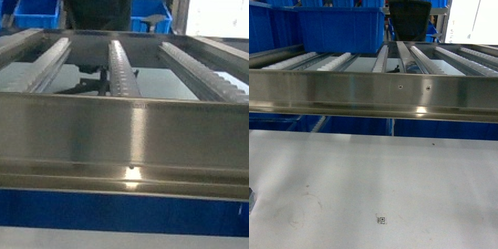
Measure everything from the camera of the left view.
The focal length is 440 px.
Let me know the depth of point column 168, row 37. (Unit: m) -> 1.396 m
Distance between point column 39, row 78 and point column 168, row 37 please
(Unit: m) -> 0.749 m
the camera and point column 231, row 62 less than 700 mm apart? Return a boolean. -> false
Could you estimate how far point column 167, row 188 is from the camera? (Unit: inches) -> 18.0 in
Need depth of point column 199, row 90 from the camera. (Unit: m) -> 0.776 m
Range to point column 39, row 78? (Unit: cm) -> 72.1 cm
